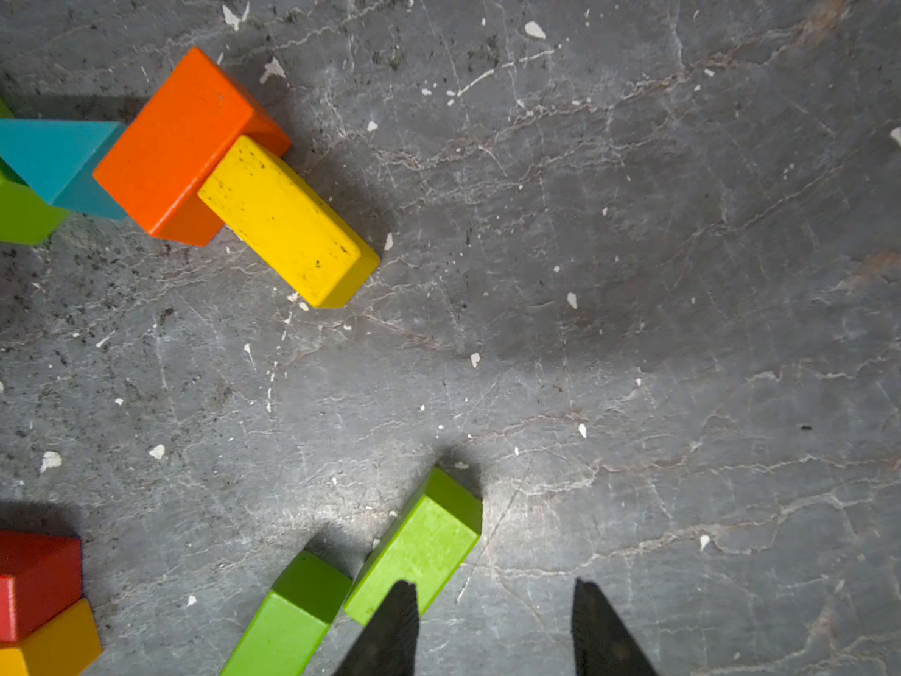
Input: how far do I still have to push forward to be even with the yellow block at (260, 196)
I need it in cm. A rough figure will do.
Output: 10
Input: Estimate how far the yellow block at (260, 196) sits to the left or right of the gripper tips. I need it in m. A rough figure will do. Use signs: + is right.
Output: -0.09
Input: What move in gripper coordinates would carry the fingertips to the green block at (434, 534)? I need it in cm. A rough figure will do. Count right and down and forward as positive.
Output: (-3, 4, 6)
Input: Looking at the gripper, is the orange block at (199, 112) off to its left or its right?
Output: left
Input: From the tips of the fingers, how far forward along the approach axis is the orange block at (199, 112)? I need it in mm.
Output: 106
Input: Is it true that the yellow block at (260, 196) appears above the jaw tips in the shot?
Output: yep
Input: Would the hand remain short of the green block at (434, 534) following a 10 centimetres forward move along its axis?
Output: nope
